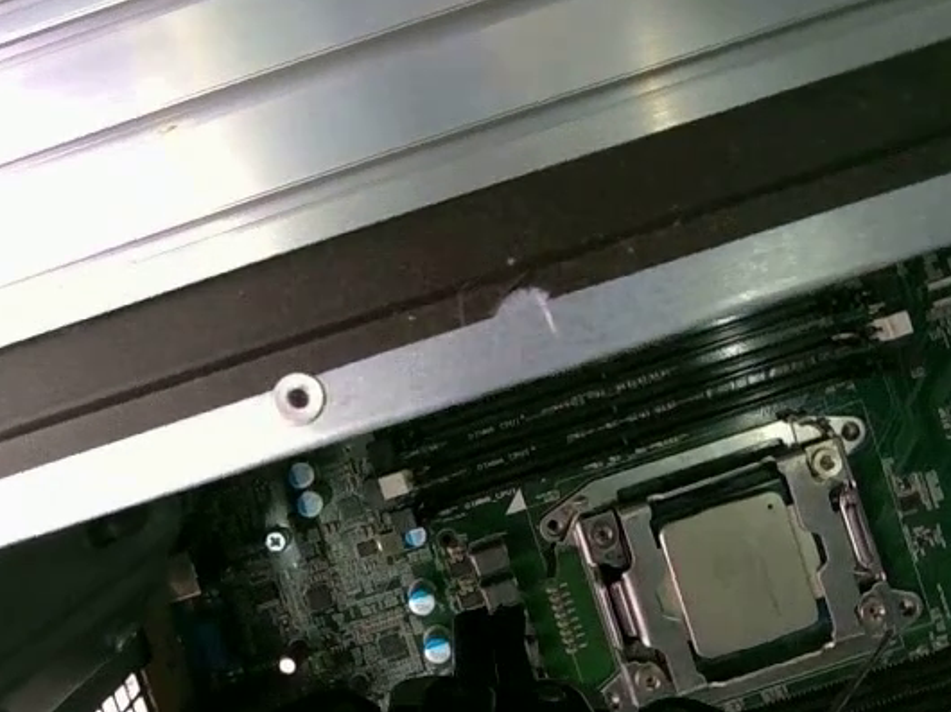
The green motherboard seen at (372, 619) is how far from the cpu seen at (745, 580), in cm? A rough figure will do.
11
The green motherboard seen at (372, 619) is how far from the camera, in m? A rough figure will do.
0.22
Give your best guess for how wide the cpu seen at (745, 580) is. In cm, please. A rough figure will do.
4
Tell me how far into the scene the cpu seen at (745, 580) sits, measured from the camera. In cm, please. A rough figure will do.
21
